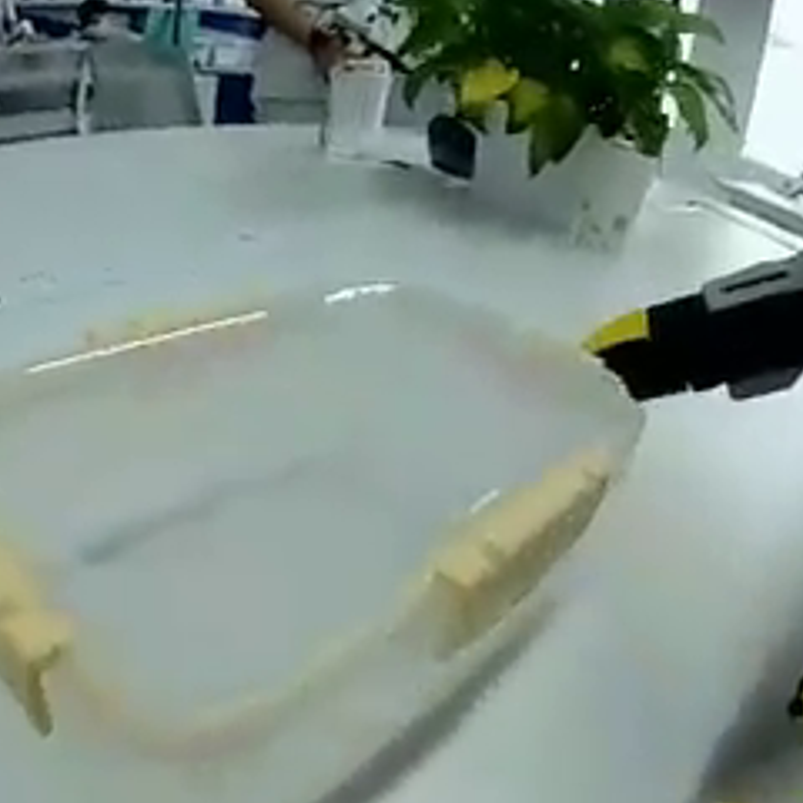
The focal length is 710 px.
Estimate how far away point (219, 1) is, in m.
4.14
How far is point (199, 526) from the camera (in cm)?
23.4
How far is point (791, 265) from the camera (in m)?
0.21
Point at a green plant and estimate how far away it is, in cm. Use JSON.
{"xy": [573, 61], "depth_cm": 57.3}
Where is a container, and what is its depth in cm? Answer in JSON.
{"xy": [225, 537], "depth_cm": 23.2}
